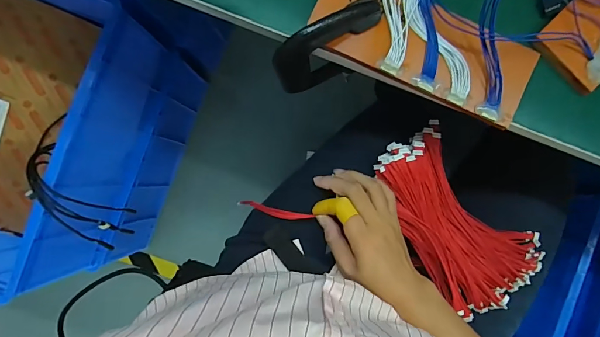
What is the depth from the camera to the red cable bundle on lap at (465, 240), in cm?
44.6
